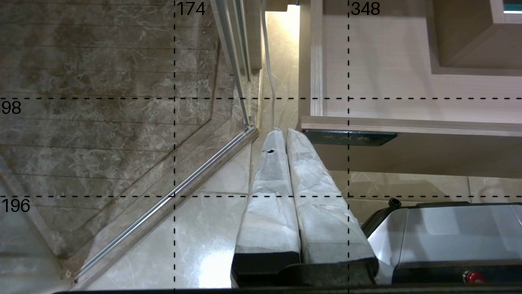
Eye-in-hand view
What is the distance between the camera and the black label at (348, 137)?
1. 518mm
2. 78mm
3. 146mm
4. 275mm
4
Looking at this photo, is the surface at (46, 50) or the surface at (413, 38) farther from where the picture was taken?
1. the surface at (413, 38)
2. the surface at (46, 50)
2
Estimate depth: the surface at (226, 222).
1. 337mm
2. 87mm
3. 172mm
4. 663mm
4
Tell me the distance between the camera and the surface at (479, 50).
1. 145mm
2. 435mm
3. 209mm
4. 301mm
2
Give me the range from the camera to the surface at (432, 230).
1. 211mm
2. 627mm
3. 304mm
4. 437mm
4
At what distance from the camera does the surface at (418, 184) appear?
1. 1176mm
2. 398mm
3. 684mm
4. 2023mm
3
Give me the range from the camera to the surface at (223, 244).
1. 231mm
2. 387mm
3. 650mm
3
